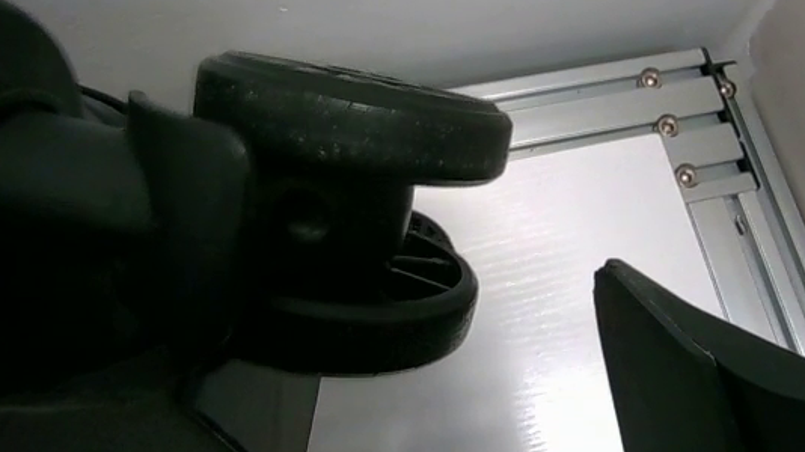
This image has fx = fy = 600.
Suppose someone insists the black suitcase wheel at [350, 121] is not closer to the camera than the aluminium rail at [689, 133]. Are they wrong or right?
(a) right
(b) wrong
(b)
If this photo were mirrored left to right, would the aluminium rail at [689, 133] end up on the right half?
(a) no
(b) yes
(a)
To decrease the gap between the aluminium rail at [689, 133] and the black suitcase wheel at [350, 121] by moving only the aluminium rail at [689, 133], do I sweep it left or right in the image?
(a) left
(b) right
(a)
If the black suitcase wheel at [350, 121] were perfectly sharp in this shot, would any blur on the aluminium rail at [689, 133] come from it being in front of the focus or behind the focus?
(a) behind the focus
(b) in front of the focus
(a)
